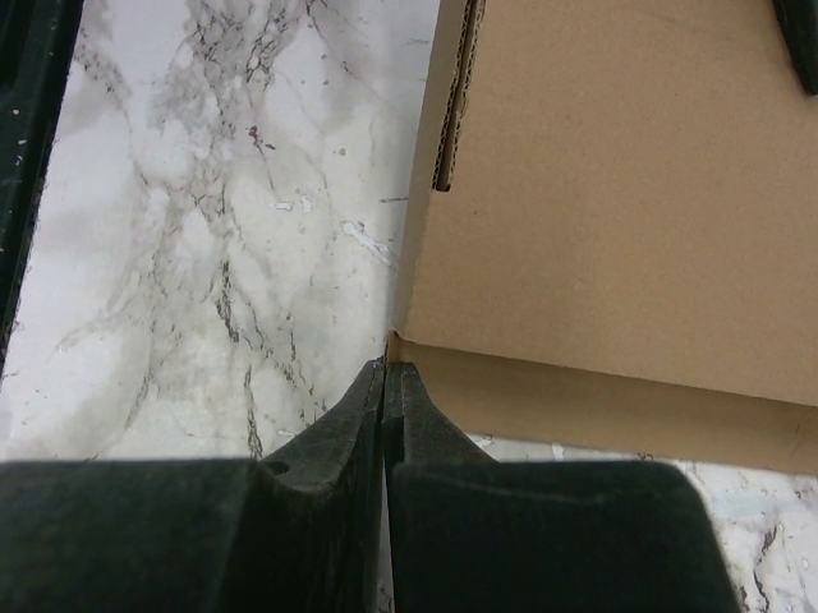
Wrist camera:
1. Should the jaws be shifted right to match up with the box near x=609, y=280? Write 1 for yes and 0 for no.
1
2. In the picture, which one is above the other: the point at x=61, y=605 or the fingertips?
the fingertips
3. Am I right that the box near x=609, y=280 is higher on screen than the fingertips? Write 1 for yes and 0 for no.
1
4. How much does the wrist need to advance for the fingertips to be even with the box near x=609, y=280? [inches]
0.3
